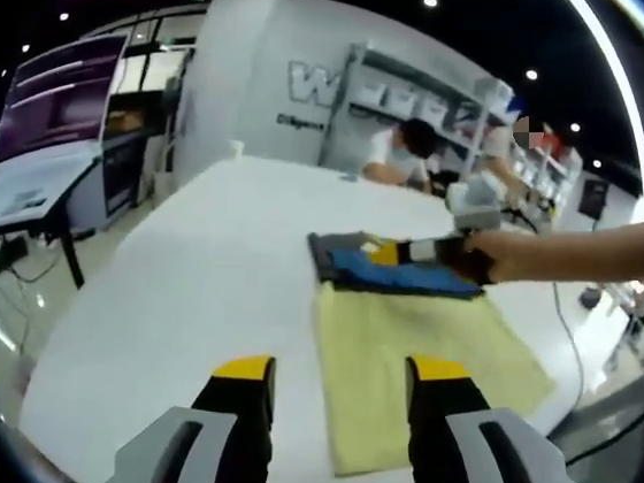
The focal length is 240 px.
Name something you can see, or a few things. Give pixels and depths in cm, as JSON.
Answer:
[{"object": "folded blue garment", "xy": [399, 271], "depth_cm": 40.8}, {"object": "flat pale-yellow rectangular cloth template", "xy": [376, 363], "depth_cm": 23.7}, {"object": "smooth white tabletop", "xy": [185, 285], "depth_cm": 27.7}]

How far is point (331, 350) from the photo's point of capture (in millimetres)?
244

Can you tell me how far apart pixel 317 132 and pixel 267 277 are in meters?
2.642

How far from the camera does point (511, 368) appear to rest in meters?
0.242

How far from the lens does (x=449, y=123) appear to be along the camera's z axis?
271.8 cm

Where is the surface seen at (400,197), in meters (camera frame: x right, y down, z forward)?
(0.337, -0.194, 1.008)

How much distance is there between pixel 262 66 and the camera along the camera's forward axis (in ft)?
6.969

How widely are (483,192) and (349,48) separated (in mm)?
2896

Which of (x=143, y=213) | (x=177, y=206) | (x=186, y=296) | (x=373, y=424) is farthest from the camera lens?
(x=143, y=213)

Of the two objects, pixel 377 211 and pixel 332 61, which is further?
pixel 332 61

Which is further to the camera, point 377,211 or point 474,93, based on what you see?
point 474,93

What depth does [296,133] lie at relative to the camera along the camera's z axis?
2.602 metres

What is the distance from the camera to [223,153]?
233.1 cm

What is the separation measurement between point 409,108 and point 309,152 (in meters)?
1.230

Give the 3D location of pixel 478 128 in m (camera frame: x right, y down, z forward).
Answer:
(1.765, -1.333, 2.165)

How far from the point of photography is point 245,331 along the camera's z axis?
24.3 cm

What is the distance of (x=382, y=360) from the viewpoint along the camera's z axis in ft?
0.796

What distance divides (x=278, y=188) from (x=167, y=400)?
63.8 centimetres
